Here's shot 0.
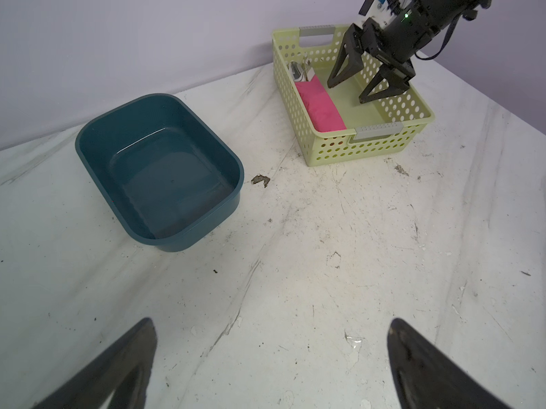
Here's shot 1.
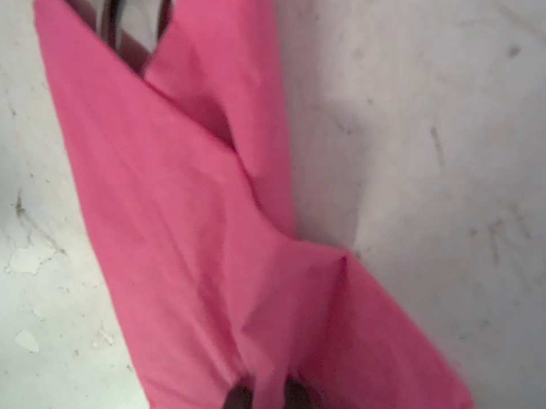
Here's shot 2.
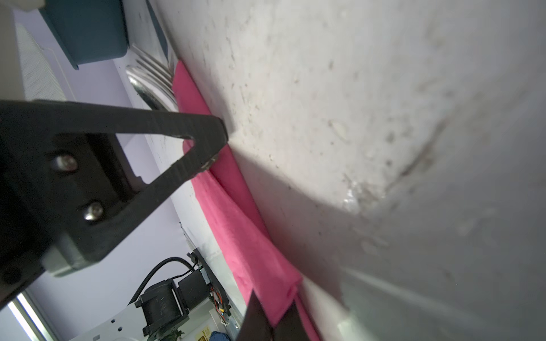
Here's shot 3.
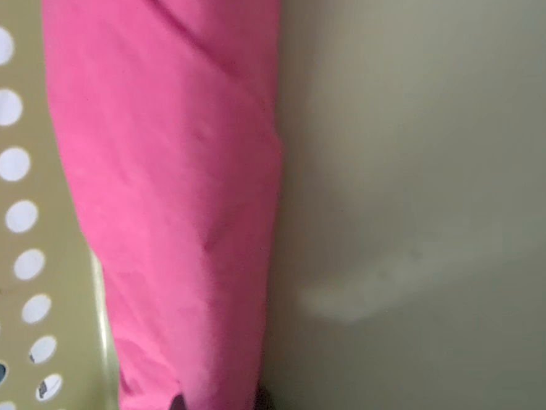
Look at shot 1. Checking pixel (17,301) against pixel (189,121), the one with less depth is pixel (189,121).
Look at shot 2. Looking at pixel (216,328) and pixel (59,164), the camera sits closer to pixel (59,164).
